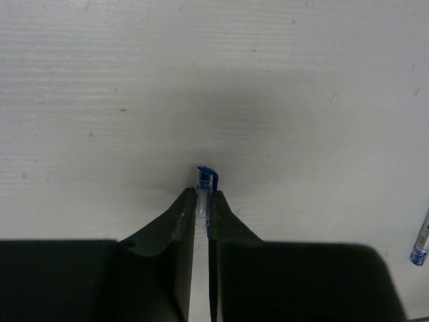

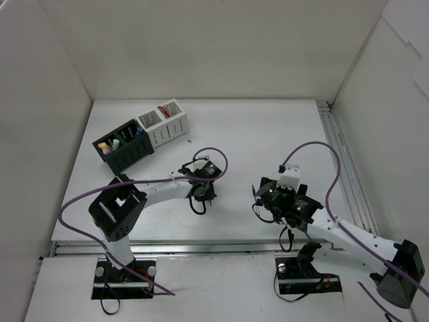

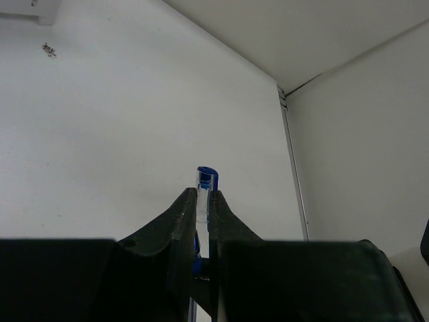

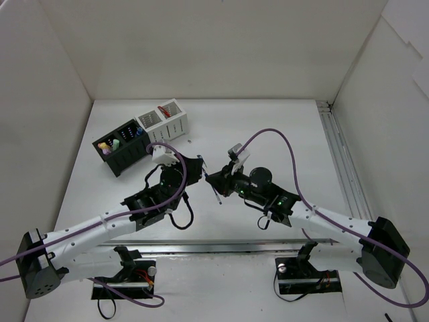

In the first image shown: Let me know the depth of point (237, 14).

115 mm.

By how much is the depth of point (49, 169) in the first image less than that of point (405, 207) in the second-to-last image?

492 mm.

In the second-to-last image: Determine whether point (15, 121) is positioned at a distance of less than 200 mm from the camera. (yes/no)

No.

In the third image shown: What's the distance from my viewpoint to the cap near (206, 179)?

137 mm.

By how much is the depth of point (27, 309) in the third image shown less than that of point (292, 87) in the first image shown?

106 mm.

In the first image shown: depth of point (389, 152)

166 mm.

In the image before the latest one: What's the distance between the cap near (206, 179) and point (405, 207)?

677 mm.

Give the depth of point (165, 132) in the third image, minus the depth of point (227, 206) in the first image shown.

352 mm.

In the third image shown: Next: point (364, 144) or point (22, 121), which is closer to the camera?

Point (22, 121).

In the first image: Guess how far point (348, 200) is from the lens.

176 mm.

